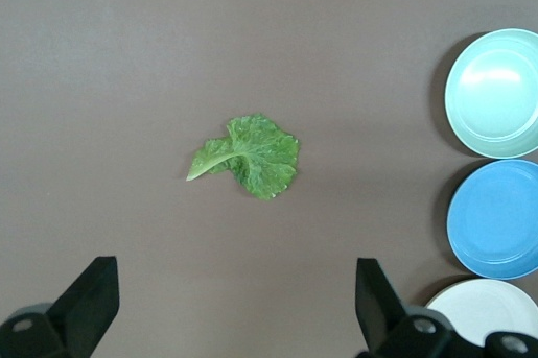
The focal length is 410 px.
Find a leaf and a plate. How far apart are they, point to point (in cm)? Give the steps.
Leaf: pixel (257, 150), depth: about 61.1 cm
Plate: pixel (508, 81), depth: about 62.8 cm
Offset in the image plane: about 40.6 cm
Depth offset = 62.8 - 61.1 = 1.7 cm
Total distance = sqrt(offset in the image plane^2 + depth offset^2) = sqrt(40.6^2 + 1.7^2) = 40.6 cm
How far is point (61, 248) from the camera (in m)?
0.625
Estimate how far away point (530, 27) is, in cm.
62.9
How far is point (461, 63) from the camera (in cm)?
61.2
